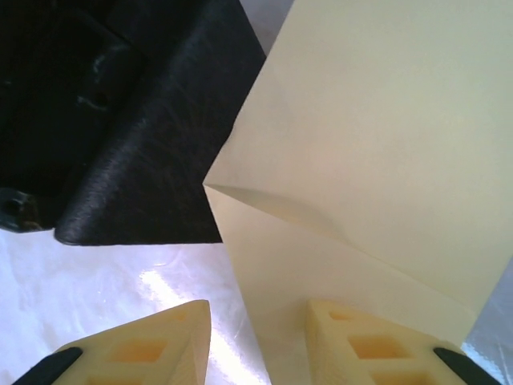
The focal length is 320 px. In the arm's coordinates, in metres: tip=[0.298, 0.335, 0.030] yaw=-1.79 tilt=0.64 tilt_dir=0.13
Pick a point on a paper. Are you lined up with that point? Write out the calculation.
Paper: pixel (358, 182)
Spot straight below the gripper: (272, 302)
Gap right in the picture ~ 0.032 m
Gap up in the picture ~ 0.042 m
Picture right, in the arm's axes = (cos(yaw), sin(yaw)) = (cos(-1.79), sin(-1.79)) = (-0.217, -0.976)
Picture up, in the arm's axes = (-sin(yaw), cos(yaw)) = (0.976, -0.217)
Move = gap right * picture right + gap up * picture up = 0.032 * (-0.217, -0.976) + 0.042 * (0.976, -0.217) = (0.034, -0.040) m
Goal = tip + move = (0.298, 0.335) + (0.034, -0.040) = (0.332, 0.295) m
Distance to move = sqrt(0.034**2 + (-0.040)**2) = 0.052 m
Lined up (within 0.02 m)? 0.052 >= 0.02, so no
